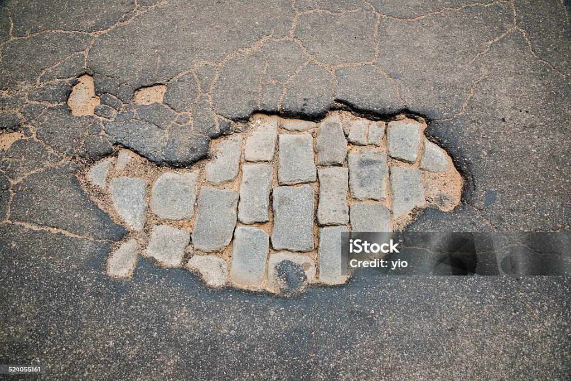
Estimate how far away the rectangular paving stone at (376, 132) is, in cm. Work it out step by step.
Opposite edges: (377, 122), (377, 146)
Actual span ≈ 19.5 cm
Apparent span = 146 - 122 = 24 px
Focal length ≈ 380 px
Distance from the camera = focal length × actual span / apparent span = 380 × 19.5 / 24 = 308.8 cm
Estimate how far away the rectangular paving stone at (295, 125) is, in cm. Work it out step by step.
Opposite edges: (279, 123), (316, 127)
Actual span ≈ 30.4 cm
Apparent span = √((316 - 279)² + (127 - 123)²) = 37 px
Distance from the camera = focal length × actual span / apparent span = 380 × 30.4 / 37 = 312.2 cm
